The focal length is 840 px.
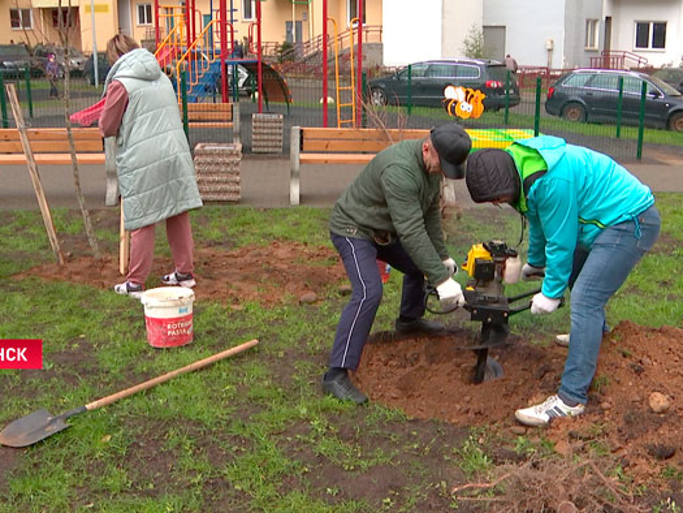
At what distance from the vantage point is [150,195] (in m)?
6.01

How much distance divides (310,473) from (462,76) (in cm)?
1838

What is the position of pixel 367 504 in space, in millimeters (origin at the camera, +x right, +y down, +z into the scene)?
(111, 1053, 3556)

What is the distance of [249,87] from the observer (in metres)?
22.9

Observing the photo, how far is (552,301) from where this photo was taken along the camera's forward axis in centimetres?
402

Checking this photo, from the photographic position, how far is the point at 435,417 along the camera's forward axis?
430 centimetres

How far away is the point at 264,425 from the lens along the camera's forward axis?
422cm

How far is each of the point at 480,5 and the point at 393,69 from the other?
4.66 m

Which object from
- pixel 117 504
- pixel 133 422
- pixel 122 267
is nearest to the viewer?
pixel 117 504

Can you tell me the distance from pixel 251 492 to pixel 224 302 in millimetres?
2632

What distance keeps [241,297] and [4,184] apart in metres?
5.92

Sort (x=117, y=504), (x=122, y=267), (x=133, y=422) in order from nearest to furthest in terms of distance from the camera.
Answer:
1. (x=117, y=504)
2. (x=133, y=422)
3. (x=122, y=267)

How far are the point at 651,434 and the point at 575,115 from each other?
16.4 meters

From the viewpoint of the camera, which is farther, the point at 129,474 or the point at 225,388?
the point at 225,388

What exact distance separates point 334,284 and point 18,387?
2579 mm

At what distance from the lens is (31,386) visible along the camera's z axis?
15.4ft

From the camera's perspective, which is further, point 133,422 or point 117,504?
point 133,422

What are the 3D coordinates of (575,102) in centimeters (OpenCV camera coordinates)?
(543, -358, 1917)

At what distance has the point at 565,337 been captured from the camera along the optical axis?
16.9ft

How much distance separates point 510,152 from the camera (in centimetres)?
392

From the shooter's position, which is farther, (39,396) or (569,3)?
(569,3)

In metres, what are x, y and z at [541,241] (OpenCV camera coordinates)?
(1.11, -0.08, 4.58)

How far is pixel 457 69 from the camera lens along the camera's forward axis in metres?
21.2
